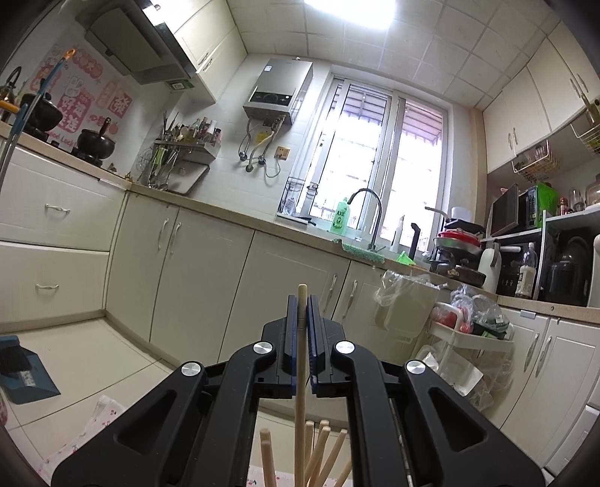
Measured from the camera, the spot at [185, 171] is 1.42 m away.
The z-distance from the camera to the spot at [239, 106] is 1.53 m.
The camera is separated from the spot at [231, 177] by 1.48 m.
